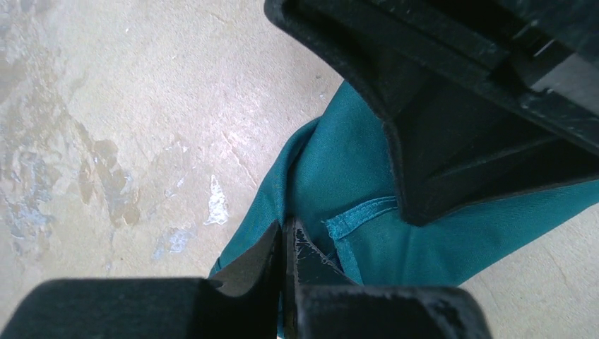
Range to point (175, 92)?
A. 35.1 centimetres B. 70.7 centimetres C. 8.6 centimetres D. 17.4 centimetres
D

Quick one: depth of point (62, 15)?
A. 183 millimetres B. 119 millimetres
A

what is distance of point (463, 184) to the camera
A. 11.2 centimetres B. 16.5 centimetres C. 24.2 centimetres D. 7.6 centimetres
A

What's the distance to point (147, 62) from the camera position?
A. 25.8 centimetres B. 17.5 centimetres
B

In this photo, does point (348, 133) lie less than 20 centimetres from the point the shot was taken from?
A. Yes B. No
A

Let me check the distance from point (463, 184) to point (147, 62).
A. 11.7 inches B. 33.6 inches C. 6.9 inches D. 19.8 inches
C

